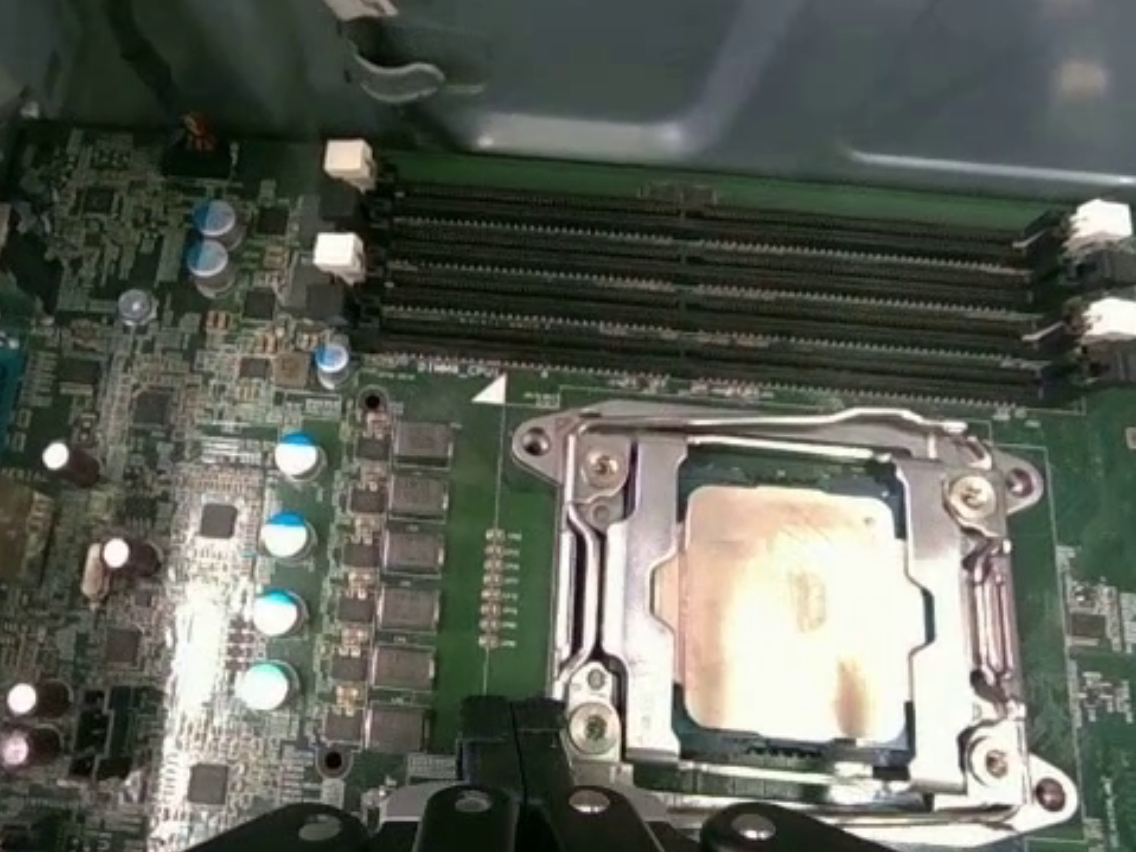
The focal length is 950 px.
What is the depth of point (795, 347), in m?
0.188
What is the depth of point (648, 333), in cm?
18.9
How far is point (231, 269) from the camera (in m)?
0.188
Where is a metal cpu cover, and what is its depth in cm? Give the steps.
Position in the image: (826, 618)
Edge pixels: (553, 617), (1016, 630)
Size in the image = √((1016 − 553)² + (630 − 617)²) = 463 px
Actual size ≈ 8.3 cm
Distance from the camera = focal length × actual size ÷ size in the image = 950 × 8.3 ÷ 463 = 17.0 cm
